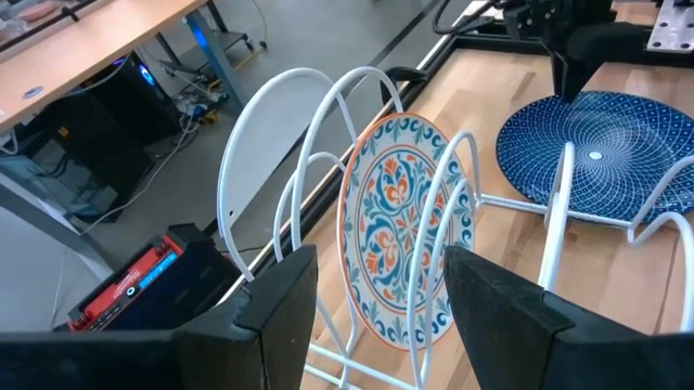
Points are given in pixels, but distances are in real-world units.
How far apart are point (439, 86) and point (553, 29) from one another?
207 mm

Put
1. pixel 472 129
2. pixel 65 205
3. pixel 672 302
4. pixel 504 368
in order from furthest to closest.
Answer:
pixel 65 205
pixel 472 129
pixel 672 302
pixel 504 368

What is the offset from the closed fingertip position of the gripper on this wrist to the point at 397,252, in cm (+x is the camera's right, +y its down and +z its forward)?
(2.8, 2.5, 17.5)

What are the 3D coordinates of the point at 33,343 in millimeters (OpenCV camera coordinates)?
(-31, 14, 34)

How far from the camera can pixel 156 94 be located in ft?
7.192

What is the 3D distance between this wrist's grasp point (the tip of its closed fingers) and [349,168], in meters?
0.139

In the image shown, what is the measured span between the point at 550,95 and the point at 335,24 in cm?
261.4

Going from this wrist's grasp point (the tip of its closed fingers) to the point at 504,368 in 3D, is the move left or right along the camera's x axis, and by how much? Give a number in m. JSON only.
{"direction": "right", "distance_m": 0.022}

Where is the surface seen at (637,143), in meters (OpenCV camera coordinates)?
(0.335, -0.064, 0.405)

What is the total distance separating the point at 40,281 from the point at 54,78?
3.443 ft

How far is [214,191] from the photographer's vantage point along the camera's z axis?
74.18 inches

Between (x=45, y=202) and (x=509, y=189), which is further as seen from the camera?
(x=45, y=202)

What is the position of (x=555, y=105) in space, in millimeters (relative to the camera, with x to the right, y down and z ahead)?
(278, -125, 471)

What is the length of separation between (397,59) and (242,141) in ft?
7.223

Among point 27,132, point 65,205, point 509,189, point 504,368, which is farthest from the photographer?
point 65,205

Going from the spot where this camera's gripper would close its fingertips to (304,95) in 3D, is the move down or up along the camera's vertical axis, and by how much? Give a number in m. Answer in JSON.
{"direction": "up", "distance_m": 0.103}

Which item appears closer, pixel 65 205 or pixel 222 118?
pixel 65 205

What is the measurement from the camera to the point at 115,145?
1.932 meters

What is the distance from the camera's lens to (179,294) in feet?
3.755

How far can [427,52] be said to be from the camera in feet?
7.213

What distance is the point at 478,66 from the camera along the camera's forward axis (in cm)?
59.1

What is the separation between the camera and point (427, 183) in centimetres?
32.4

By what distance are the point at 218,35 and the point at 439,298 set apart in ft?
10.351

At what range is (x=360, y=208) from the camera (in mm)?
257

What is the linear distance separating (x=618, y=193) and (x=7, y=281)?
2.524m

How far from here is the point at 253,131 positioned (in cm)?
24.5

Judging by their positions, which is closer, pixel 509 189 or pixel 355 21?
pixel 509 189
